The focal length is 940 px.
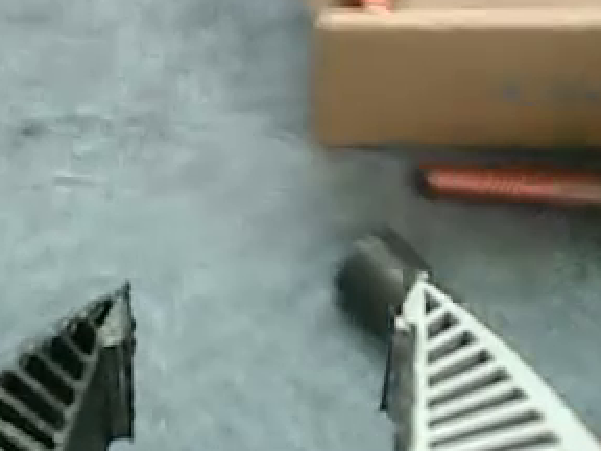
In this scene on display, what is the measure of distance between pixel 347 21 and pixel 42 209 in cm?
9.2

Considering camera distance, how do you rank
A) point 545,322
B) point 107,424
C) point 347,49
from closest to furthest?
1. point 107,424
2. point 347,49
3. point 545,322

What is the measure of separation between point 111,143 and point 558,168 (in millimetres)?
110

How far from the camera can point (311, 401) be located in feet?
0.70

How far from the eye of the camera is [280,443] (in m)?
0.21

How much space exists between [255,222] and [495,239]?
56mm

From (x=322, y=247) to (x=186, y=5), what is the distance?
0.269 feet

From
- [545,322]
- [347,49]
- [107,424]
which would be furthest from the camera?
[545,322]

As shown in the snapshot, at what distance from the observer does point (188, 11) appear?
257mm

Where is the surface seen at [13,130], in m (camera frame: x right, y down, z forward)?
(-0.076, -0.025, 0.241)

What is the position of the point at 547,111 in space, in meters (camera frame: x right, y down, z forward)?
(0.056, -0.026, 0.222)

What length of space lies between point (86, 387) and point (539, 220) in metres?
0.15

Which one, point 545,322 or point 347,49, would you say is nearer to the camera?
point 347,49

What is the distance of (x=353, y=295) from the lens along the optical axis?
0.22 meters

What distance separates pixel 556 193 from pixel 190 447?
102mm

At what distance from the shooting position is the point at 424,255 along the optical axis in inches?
8.94

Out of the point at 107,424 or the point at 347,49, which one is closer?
the point at 107,424

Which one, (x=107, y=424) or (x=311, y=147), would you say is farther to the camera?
(x=311, y=147)

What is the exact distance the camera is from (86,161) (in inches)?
9.35

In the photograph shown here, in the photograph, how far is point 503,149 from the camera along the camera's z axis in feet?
0.78

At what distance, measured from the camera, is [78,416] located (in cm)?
10.5

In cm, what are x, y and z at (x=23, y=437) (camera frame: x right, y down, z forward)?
(-2.9, 2.3, 9.9)

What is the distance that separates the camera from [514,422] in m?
0.10
